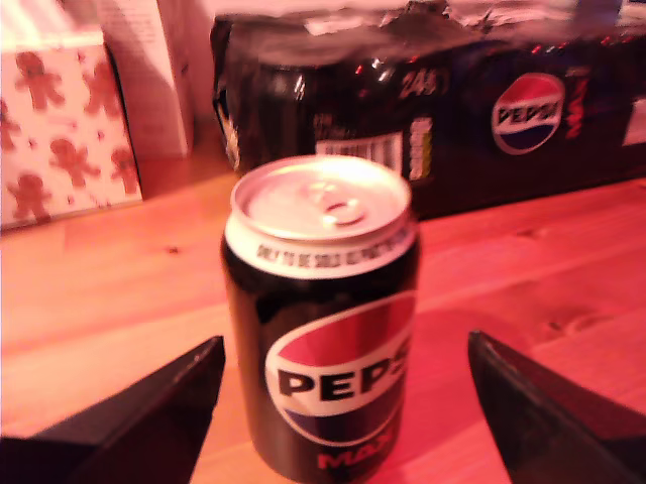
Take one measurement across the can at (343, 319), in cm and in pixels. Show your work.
Physical span ≈ 5.7 cm
Edges: (232, 319), (412, 319)
Span in the image = 412 − 232 = 180 px
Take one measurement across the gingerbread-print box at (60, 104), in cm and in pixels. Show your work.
Physical span ≈ 12.5 cm
Edges: (53, 35), (71, 213)
Span in the image = √((71 − 53)² + (213 − 35)²) = 179 px
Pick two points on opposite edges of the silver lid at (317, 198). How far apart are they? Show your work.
Physical span ≈ 5.3 cm
Edges: (231, 198), (410, 198)
Span in the image = 410 − 231 = 179 px
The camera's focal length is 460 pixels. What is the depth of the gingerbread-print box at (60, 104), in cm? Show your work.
Distance = focal length × physical span / span in the image = 460 × 12.5 / 179 = 32.1 cm
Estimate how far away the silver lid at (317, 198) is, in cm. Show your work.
Distance = focal length × physical span / span in the image = 460 × 5.3 / 179 = 13.6 cm
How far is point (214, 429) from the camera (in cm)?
20.0
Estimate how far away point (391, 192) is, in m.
0.141
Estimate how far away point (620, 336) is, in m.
0.246
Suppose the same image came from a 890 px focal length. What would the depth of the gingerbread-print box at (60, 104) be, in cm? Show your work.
Distance = focal length × physical span / span in the image = 890 × 12.5 / 179 = 62.2 cm
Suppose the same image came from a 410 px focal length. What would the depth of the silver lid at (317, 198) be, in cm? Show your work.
Distance = focal length × physical span / span in the image = 410 × 5.3 / 179 = 12.1 cm
